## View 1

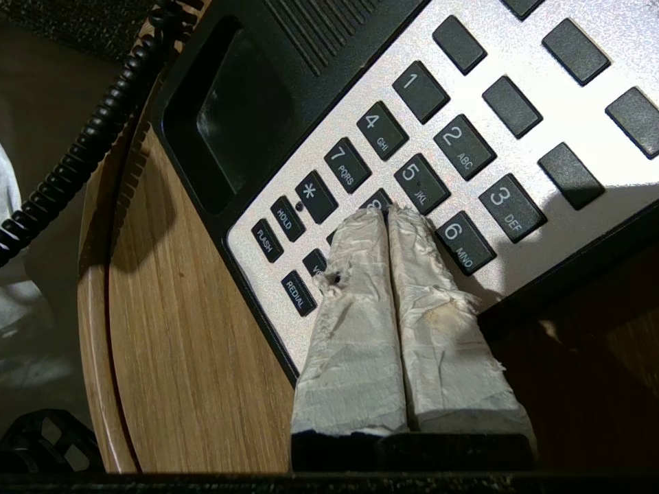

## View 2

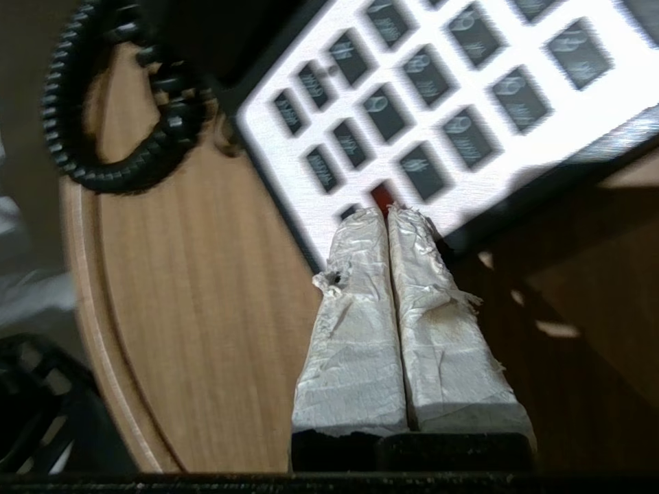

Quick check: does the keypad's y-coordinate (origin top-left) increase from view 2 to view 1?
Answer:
yes
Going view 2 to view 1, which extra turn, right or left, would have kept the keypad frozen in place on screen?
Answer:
left
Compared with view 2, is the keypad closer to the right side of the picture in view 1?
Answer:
no
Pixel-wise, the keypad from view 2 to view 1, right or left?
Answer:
left
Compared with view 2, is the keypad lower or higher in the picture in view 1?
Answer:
lower
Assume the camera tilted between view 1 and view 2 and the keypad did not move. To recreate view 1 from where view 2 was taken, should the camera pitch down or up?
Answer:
up
